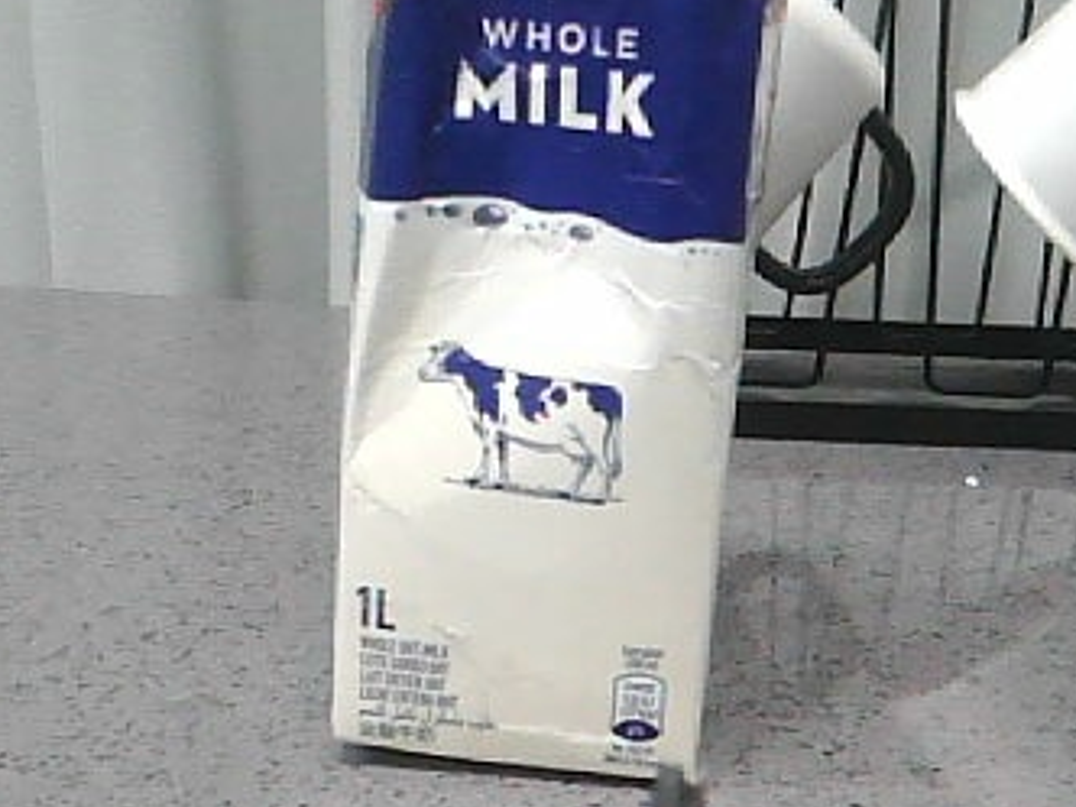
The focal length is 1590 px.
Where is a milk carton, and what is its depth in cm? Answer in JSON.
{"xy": [572, 46], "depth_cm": 27.1}
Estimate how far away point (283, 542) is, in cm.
44.0
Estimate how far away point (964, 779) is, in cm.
33.5
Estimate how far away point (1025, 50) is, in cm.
51.8
